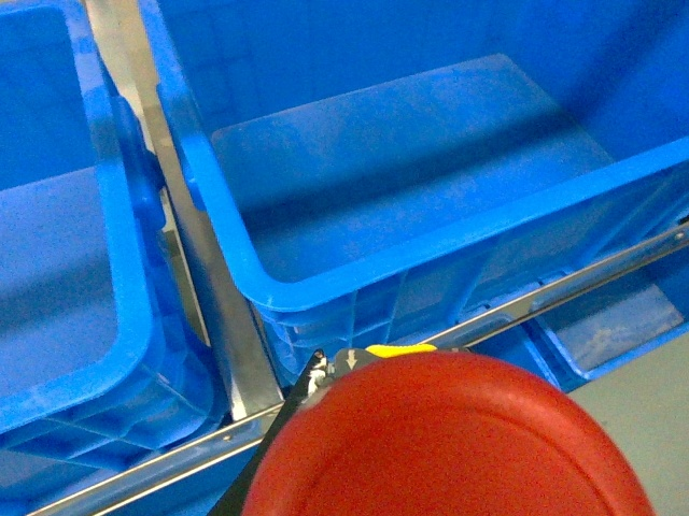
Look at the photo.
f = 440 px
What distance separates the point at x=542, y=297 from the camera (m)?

The depth of the point at x=542, y=297 is 0.395 m.

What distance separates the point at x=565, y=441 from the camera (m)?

The depth of the point at x=565, y=441 is 0.073 m.

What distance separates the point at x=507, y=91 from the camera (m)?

The depth of the point at x=507, y=91 is 0.530 m.

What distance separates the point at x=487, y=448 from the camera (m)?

The depth of the point at x=487, y=448 is 0.075 m.

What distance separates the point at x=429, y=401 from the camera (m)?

The depth of the point at x=429, y=401 is 0.075 m.

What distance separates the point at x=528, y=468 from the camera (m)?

The depth of the point at x=528, y=468 is 0.068 m.

